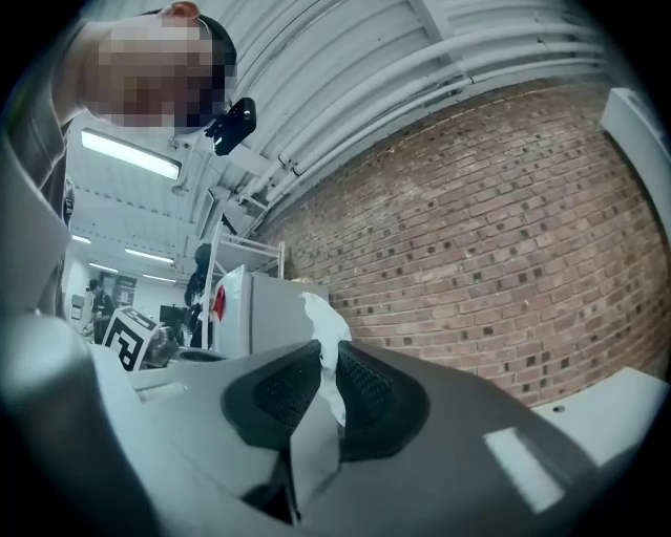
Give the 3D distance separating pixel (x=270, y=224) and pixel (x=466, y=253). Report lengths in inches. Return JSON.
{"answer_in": 79.5}

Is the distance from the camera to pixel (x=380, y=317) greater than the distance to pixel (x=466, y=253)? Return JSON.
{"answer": true}

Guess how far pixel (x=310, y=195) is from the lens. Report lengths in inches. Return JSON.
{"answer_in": 57.4}

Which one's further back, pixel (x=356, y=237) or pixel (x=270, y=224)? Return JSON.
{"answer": "pixel (x=270, y=224)"}

